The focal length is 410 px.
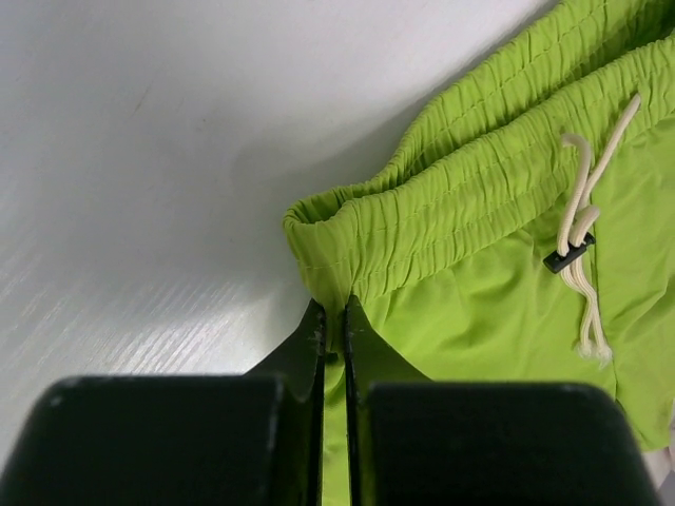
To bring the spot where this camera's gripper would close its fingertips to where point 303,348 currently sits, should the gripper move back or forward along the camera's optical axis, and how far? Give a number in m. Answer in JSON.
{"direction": "back", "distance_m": 0.052}

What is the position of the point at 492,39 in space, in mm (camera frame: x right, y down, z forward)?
(64, -91, 172)

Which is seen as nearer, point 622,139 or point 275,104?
point 275,104

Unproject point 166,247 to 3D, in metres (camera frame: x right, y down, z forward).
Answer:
(-0.055, -0.003, 0.129)

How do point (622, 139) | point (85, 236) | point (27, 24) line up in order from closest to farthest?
1. point (27, 24)
2. point (85, 236)
3. point (622, 139)

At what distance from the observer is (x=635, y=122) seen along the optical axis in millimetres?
210

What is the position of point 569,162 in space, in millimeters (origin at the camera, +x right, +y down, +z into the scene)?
(108, -44, 194)

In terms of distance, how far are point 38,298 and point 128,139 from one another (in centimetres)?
5.2

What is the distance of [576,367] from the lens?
0.905 ft

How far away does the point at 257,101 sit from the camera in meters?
0.130

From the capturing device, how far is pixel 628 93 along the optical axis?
19.9 cm

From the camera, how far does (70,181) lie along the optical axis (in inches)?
4.32

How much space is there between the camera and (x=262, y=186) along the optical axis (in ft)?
0.458

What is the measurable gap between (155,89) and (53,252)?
53mm

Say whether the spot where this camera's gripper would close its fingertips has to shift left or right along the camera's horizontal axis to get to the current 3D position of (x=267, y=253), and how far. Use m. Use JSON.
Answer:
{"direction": "left", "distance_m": 0.025}

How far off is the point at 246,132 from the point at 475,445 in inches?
4.72

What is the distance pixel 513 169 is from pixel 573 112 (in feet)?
0.137

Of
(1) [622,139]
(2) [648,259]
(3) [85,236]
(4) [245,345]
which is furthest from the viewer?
(2) [648,259]

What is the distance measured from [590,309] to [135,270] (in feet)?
0.821

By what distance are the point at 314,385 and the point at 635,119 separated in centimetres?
22.5

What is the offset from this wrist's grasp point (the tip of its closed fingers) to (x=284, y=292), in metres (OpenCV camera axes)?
(-0.020, -0.004, 0.009)

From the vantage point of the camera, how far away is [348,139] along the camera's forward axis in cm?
15.1

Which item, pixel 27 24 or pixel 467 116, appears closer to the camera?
pixel 27 24

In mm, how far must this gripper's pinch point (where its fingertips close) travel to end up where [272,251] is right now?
30

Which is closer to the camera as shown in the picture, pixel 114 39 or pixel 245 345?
pixel 114 39

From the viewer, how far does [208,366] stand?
5.96 inches

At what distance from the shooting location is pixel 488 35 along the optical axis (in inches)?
6.72
